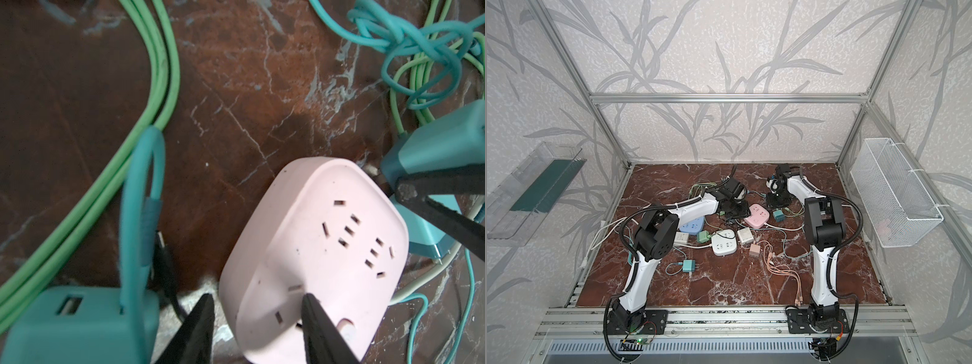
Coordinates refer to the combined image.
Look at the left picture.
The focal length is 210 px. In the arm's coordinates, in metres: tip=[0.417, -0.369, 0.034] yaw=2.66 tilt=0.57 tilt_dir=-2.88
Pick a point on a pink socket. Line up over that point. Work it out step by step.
Pink socket: at (325, 243)
Going straight down, the gripper lands at: (256, 307)
Offset right in the picture ≈ 0.033 m
Offset up in the picture ≈ 0.026 m
Picture right, in the arm's axes = (cos(yaw), sin(yaw)) = (cos(2.66), sin(2.66)) = (-0.886, 0.463)
Picture up, in the arm's axes = (-sin(yaw), cos(yaw)) = (-0.463, -0.886)
Move = offset right × picture right + offset up × picture up = 0.033 × (-0.886, 0.463) + 0.026 × (-0.463, -0.886) = (-0.041, -0.008) m
New position = tip + move = (0.417, -0.369) + (-0.041, -0.008) = (0.376, -0.377) m
Distance to move = √((-0.041)² + (-0.008)²) = 0.042 m
Lined up to begin with (within 0.02 m)? 0.042 ≥ 0.02, so no
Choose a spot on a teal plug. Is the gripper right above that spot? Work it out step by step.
Teal plug: at (439, 142)
Going straight down, the gripper lands at: (256, 307)
Offset right in the picture ≈ 0.086 m
Offset up in the picture ≈ 0.070 m
Picture right, in the arm's axes = (cos(yaw), sin(yaw)) = (cos(2.66), sin(2.66)) = (-0.886, 0.463)
Picture up, in the arm's axes = (-sin(yaw), cos(yaw)) = (-0.463, -0.886)
Move = offset right × picture right + offset up × picture up = 0.086 × (-0.886, 0.463) + 0.070 × (-0.463, -0.886) = (-0.109, -0.022) m
New position = tip + move = (0.417, -0.369) + (-0.109, -0.022) = (0.308, -0.391) m
Distance to move = √((-0.109)² + (-0.022)²) = 0.111 m
Lined up (within 0.02 m)? 0.111 ≥ 0.02, so no
